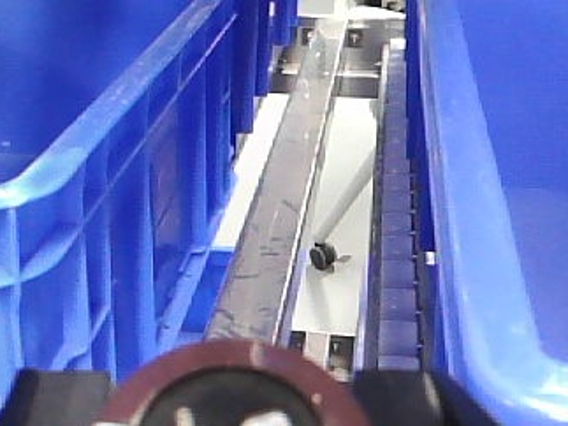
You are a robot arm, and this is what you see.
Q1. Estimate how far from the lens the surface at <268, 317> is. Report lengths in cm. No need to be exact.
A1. That's 46 cm.

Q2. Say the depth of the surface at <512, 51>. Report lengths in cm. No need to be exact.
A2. Roughly 57 cm from the viewpoint.

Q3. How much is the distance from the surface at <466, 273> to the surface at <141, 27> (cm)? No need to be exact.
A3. I get 46 cm.

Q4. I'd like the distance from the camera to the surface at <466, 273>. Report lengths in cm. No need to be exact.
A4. The depth is 20 cm.

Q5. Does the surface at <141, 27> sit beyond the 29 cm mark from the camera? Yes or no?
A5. Yes

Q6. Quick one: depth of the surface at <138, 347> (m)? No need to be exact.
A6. Depth: 0.40 m.

